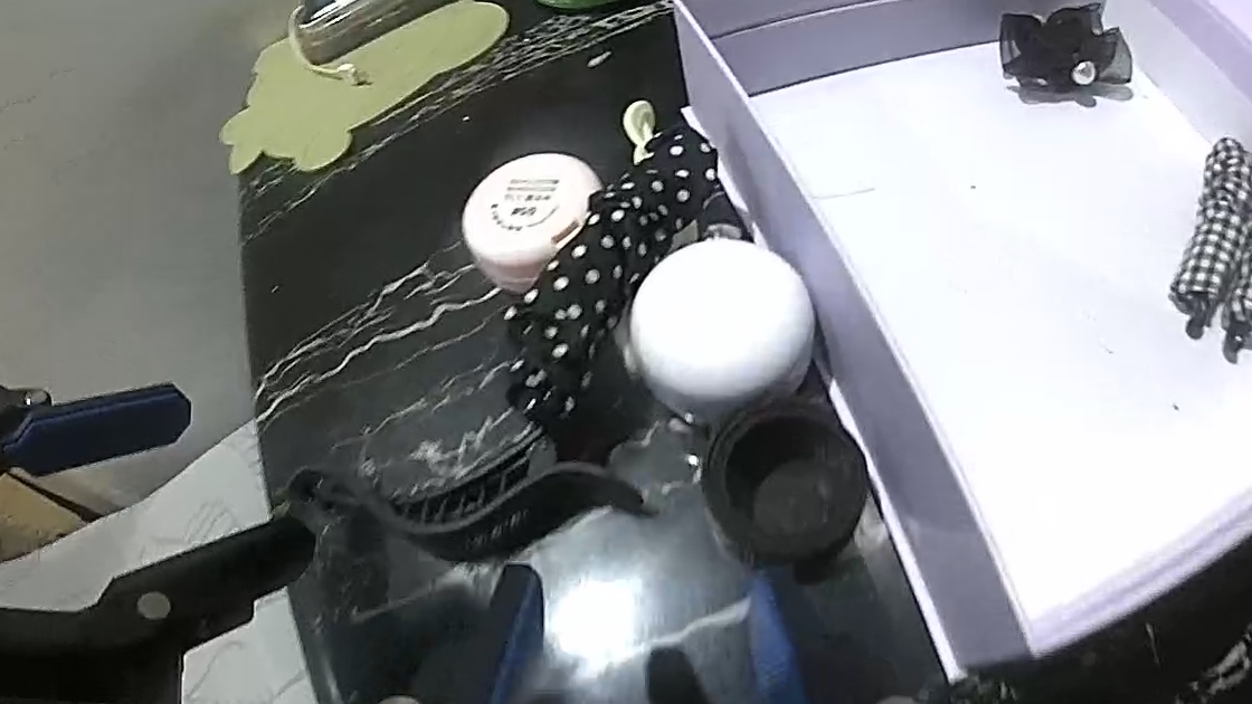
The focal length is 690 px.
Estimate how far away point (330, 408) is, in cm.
21.5
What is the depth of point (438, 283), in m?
0.227
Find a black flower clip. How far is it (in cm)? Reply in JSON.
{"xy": [1065, 57], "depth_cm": 20.2}
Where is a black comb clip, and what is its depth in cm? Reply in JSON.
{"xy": [473, 498], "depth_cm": 18.8}
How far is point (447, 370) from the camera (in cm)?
21.2
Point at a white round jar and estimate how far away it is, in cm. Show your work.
Location: (719, 331)
Opposite edges: (627, 361), (808, 294)
Apparent span = √((808 - 627)² + (361 - 294)²) = 193 px
Actual span ≈ 4.8 cm
Depth = focal length · actual span / apparent span = 690 · 4.8 / 193 = 17.2 cm
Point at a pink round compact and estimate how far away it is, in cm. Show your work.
Location: (529, 219)
Opposite edges: (478, 268), (571, 154)
Apparent span = √((571 - 478)² + (268 - 154)²) = 147 px
Actual span ≈ 4.7 cm
Depth = focal length · actual span / apparent span = 690 · 4.7 / 147 = 22.1 cm
